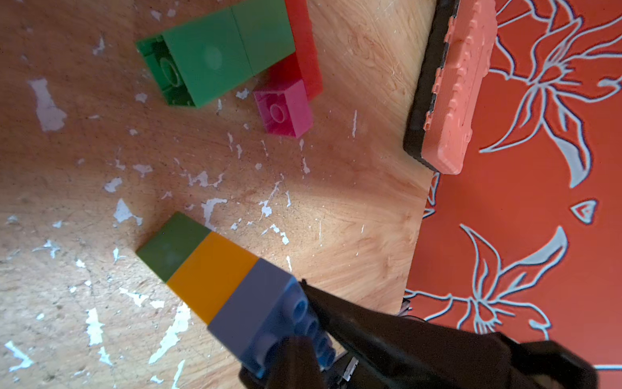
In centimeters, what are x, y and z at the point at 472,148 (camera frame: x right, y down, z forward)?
(36.3, -9.8, 63.6)

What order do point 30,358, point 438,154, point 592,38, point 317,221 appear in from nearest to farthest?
point 30,358
point 317,221
point 438,154
point 592,38

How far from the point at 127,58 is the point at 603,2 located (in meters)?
0.810

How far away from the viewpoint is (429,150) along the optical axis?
1.308 feet

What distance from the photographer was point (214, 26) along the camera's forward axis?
4.80 inches

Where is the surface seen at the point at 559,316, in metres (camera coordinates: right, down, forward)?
(0.467, 0.217, 0.535)

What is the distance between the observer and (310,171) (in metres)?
0.252

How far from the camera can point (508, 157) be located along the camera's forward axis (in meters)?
0.600

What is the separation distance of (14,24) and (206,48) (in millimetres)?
68

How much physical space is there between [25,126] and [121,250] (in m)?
0.066

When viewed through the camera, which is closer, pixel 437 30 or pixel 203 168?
pixel 203 168

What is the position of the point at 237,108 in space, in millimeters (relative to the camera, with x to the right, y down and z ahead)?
(-50, -54, 177)

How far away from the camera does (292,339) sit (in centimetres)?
8.8

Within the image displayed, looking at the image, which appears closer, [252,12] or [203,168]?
[252,12]

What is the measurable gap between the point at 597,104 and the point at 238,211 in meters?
0.694

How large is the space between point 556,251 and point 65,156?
0.731 meters

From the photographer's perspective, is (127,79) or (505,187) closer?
(127,79)

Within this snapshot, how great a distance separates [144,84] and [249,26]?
2.35 inches

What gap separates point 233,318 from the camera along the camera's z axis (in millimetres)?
98

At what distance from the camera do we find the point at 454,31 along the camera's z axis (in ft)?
1.291

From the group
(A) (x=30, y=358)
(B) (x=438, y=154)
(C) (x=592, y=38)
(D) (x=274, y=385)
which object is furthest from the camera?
(C) (x=592, y=38)

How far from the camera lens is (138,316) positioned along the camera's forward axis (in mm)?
150

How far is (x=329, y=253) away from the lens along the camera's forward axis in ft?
1.022
